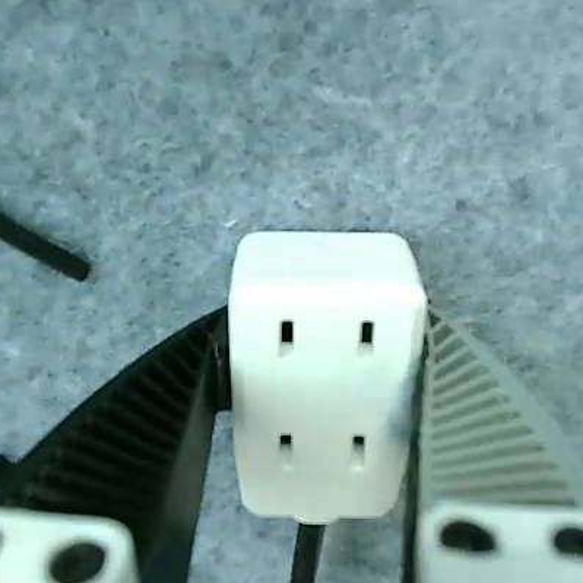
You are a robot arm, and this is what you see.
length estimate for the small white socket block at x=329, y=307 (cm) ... 6
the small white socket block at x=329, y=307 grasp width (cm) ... 3
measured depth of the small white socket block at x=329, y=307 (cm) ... 11
